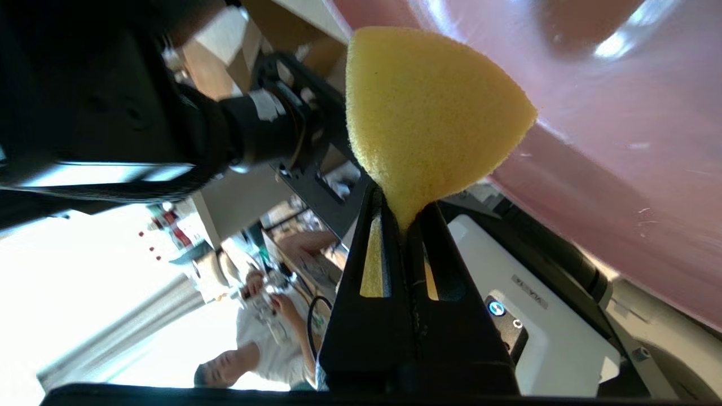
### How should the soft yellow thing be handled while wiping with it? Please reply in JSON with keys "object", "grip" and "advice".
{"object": "yellow sponge", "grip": "firm enough that it doesn't slip, since it squashes easily", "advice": "press the soft wide end lightly against the surface and keep the hard fingertips from scraping it"}

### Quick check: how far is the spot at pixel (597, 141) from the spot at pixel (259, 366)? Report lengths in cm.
approximately 195.3cm

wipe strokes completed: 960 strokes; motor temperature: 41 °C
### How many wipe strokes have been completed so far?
So far, 960 strokes have been completed.

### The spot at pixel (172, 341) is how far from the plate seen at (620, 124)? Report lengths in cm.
approximately 387.8cm

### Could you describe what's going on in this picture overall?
A black gripper is pinching a yellow sponge next to a glossy pink surface that fills the upper right. Behind it are other pieces of robotic equipment, including a white and black part with a glowing blue light. A person in a light top appears sideways in the background, near a very bright area.

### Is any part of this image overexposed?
Yes, the lower left is washed out to nearly pure white.

